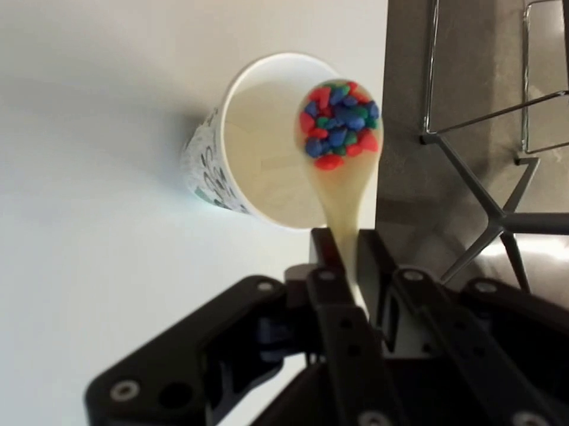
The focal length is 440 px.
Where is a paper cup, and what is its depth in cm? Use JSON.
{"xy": [243, 170], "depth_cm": 31.9}
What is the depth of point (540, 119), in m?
1.635
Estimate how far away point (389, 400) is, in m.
0.073
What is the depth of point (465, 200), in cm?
145.4
